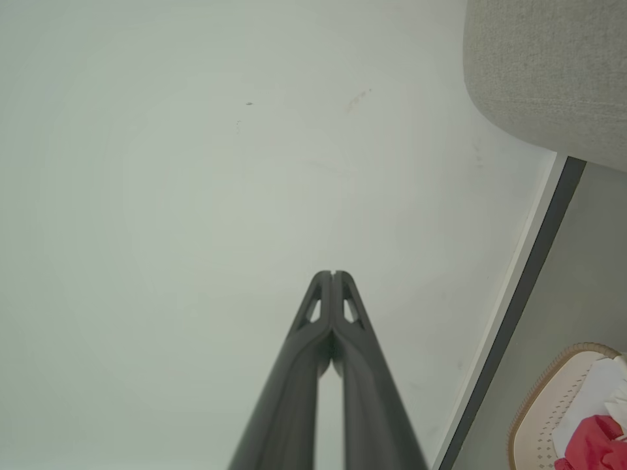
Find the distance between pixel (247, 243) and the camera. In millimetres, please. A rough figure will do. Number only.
604

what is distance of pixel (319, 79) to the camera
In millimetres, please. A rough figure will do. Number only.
501

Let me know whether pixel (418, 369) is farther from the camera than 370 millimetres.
yes

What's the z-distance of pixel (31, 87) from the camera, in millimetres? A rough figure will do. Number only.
504

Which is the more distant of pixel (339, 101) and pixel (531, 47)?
pixel (339, 101)

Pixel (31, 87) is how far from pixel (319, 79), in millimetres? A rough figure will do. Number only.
435

